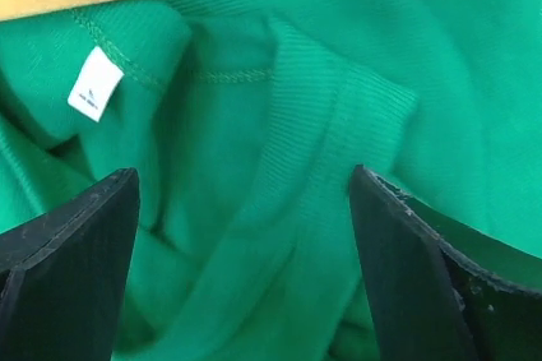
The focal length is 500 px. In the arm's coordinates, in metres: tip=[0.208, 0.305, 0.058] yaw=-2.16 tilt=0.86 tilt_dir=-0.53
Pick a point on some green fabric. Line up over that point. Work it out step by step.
Green fabric: pixel (445, 69)
Spot straight below the gripper: (245, 174)
Error right in the image ≈ 0.063 m
Error up in the image ≈ 0.033 m
Image right, in the arm's axes = (cos(yaw), sin(yaw)) = (cos(-2.16), sin(-2.16)) = (-0.556, -0.831)
Image up, in the arm's axes = (-sin(yaw), cos(yaw)) = (0.831, -0.556)
Move = error right × image right + error up × image up = 0.063 × (-0.556, -0.831) + 0.033 × (0.831, -0.556) = (-0.008, -0.071) m
Target = tip + move = (0.208, 0.305) + (-0.008, -0.071) = (0.200, 0.234) m
Length of the move = √((-0.008)² + (-0.071)²) = 0.071 m
Lined up before the move (within 0.02 m)? 0.071 ≥ 0.02, so no
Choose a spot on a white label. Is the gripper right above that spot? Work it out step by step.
White label: pixel (100, 75)
Spot straight below the gripper: (245, 174)
Error right in the image ≈ -0.039 m
Error up in the image ≈ 0.029 m
Image right, in the arm's axes = (cos(yaw), sin(yaw)) = (cos(-2.16), sin(-2.16)) = (-0.556, -0.831)
Image up, in the arm's axes = (-sin(yaw), cos(yaw)) = (0.831, -0.556)
Move = error right × image right + error up × image up = -0.039 × (-0.556, -0.831) + 0.029 × (0.831, -0.556) = (0.046, 0.016) m
Target = tip + move = (0.208, 0.305) + (0.046, 0.016) = (0.254, 0.321) m
Length of the move = √(0.046² + 0.016²) = 0.049 m
Lined up (within 0.02 m)? 0.049 ≥ 0.02, so no
